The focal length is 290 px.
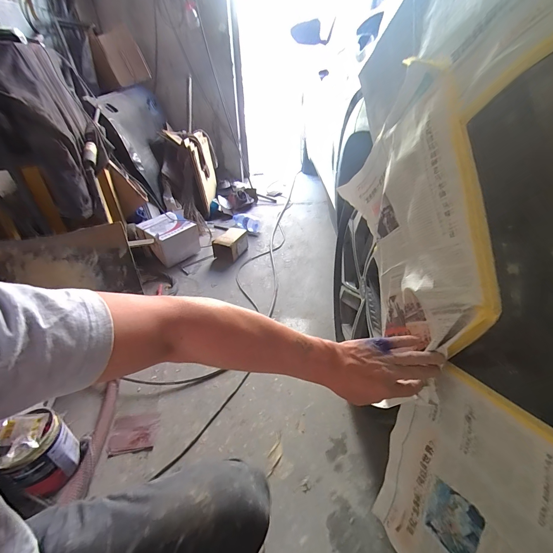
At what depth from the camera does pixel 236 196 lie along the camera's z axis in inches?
85.71

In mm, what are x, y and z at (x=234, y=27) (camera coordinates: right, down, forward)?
(-312, -1837, 2153)

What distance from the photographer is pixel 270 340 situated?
14.35 inches

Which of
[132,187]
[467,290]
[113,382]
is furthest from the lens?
[132,187]

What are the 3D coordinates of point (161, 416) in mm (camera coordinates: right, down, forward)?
(-359, 437, 914)

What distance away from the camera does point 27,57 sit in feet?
2.901

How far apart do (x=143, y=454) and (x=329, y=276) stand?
107.8 centimetres

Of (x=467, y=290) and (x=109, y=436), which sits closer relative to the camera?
(x=467, y=290)

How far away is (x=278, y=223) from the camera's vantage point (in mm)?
2003

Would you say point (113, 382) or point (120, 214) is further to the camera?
point (120, 214)

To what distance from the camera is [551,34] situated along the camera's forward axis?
0.249 meters

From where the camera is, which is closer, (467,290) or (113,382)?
(467,290)

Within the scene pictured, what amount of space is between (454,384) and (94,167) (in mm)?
1288

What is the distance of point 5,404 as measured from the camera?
208 mm

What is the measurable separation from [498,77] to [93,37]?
1845 millimetres

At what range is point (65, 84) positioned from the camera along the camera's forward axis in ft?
3.529

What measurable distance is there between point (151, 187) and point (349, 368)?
1642mm

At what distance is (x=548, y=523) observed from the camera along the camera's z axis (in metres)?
0.313

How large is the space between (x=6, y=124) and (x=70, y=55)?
1.063 meters

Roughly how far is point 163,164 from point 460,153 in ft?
5.855

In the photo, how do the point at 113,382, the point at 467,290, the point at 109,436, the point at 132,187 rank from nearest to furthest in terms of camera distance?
the point at 467,290 < the point at 109,436 < the point at 113,382 < the point at 132,187

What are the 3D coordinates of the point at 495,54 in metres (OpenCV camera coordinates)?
(0.219, -0.223, 0.293)

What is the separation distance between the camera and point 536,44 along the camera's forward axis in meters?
0.259
